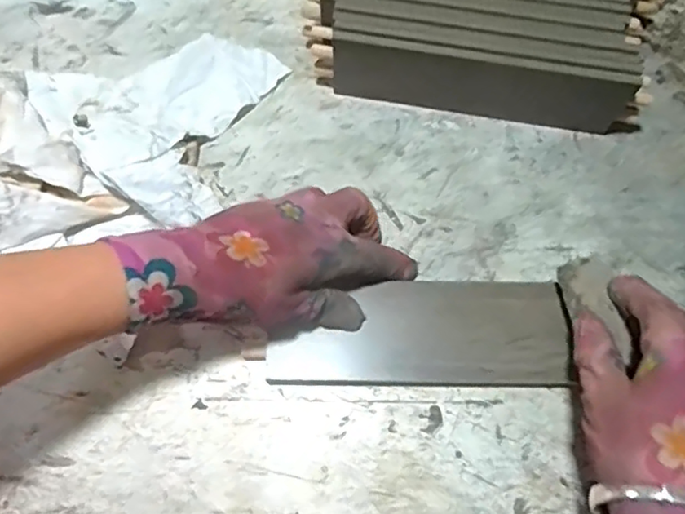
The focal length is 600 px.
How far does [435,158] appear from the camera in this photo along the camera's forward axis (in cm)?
44.6

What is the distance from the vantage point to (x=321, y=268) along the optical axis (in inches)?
13.91

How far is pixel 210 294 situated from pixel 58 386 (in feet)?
0.510

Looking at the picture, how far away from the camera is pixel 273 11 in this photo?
0.485 m

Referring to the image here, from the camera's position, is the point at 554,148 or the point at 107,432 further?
the point at 554,148

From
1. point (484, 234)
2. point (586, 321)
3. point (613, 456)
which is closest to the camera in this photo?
point (613, 456)

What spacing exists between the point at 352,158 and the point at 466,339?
0.155 m

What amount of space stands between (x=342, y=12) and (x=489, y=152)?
0.476 ft

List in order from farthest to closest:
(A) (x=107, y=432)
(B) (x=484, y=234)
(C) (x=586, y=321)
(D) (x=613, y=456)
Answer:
(B) (x=484, y=234)
(A) (x=107, y=432)
(C) (x=586, y=321)
(D) (x=613, y=456)

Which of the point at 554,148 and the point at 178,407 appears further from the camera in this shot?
the point at 554,148

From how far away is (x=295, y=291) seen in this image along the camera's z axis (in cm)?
35.0

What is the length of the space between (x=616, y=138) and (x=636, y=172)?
0.030 m

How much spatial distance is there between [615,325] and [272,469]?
22.9cm

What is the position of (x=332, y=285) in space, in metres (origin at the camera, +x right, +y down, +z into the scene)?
(-0.006, 0.017, 0.370)

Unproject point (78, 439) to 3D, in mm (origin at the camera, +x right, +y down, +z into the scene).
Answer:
(-169, 117, 387)

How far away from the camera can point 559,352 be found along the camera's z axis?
384 mm

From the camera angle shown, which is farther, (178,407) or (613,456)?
(178,407)

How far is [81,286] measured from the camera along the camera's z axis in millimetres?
282

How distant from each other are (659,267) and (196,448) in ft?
1.105

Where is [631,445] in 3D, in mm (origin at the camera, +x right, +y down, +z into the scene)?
(141, 92, 296)

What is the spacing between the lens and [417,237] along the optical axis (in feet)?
1.407

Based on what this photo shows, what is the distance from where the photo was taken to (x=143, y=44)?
47.6cm

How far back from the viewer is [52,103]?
0.456m
